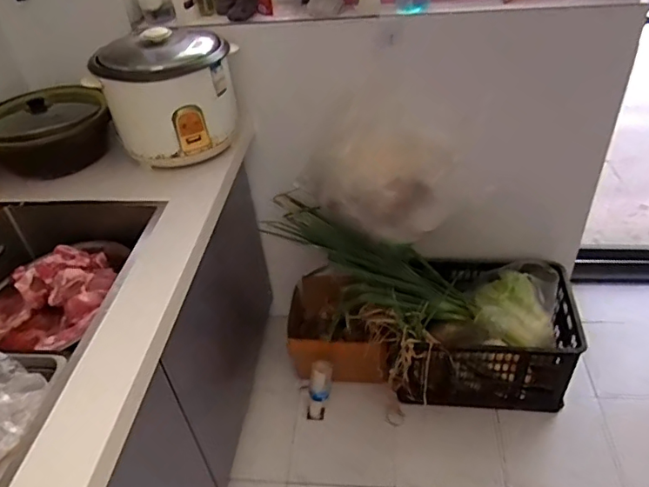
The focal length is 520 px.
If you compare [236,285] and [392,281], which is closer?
[392,281]

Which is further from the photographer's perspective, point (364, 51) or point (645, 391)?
point (645, 391)

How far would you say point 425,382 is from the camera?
5.136ft

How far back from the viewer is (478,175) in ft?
5.11

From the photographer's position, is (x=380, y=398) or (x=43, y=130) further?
(x=380, y=398)

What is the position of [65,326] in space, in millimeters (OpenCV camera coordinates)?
(-491, 158, 1000)

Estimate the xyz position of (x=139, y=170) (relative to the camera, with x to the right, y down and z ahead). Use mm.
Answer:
(-453, -180, 1289)

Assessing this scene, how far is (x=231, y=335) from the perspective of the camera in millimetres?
1718

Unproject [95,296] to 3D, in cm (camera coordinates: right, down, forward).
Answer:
(-43.6, 10.2, 100.2)

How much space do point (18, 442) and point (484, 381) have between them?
1.26 meters

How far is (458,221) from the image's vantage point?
1667mm

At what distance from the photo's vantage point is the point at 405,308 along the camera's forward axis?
4.608 feet

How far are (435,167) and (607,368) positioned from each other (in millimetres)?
1002

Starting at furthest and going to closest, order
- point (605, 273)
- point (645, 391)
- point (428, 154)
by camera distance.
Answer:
point (605, 273)
point (645, 391)
point (428, 154)

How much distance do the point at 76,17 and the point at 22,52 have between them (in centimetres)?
19.4

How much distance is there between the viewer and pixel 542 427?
1561 mm

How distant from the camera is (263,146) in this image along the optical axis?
4.933ft

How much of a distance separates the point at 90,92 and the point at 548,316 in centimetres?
139.2

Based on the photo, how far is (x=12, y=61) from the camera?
137.6cm

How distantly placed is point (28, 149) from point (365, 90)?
81.6 cm

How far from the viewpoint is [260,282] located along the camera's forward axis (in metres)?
1.80

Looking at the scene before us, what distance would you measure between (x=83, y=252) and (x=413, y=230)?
831mm

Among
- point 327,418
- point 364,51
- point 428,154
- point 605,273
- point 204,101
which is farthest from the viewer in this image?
point 605,273
